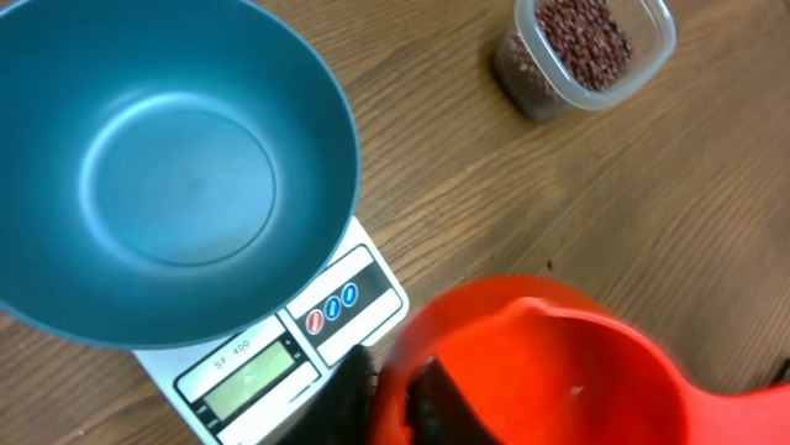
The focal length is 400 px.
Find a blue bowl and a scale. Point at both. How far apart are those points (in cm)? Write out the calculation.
Blue bowl: at (179, 141), depth ≈ 23.1 cm
Scale: at (237, 382), depth ≈ 23.8 cm
Difference across the image ≈ 14.6 cm
Depth difference = 23.8 - 23.1 = 0.7 cm
Distance = √(difference across the image² + depth difference²) = √(14.6² + 0.7²) = 14.6 cm
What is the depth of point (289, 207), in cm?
24.0
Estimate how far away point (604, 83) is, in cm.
34.9
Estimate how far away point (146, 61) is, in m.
0.212
